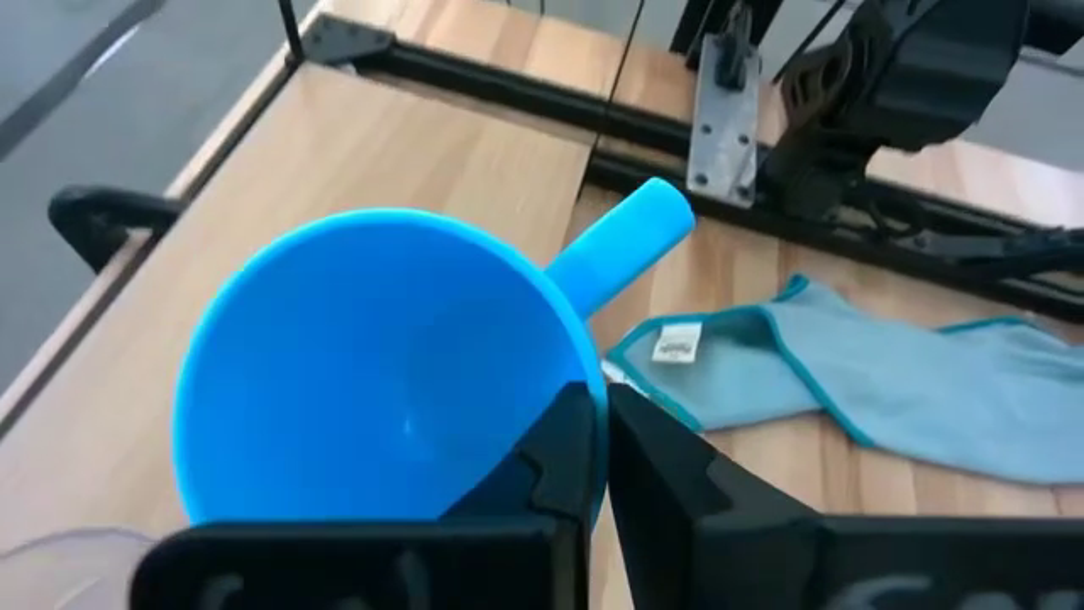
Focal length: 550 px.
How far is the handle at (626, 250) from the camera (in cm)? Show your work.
Physical size: about 1.7 cm
Edges: (599, 219), (644, 270)
Size in pixels = sqrt((644 - 599)^2 + (270 - 219)^2) = 68 px
Distance = focal length * physical size / size in pixels = 550 * 1.7 / 68 = 13.8 cm
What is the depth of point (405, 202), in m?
0.357
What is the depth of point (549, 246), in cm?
35.9
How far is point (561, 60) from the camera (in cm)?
49.1
